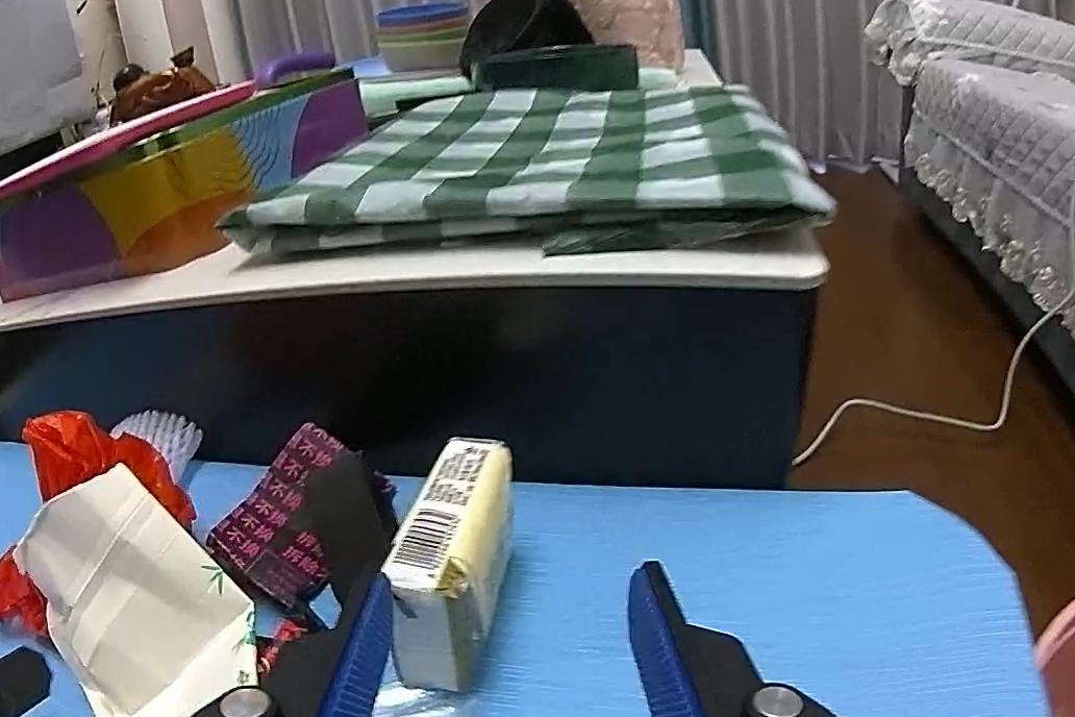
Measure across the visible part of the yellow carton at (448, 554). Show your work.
Physical size ≈ 8.9 cm
Edges: (415, 688), (477, 439)
Size in the image = √((477 − 415)² + (688 − 439)²) = 257 px
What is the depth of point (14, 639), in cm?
23.9
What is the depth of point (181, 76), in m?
0.399
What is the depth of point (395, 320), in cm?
25.2
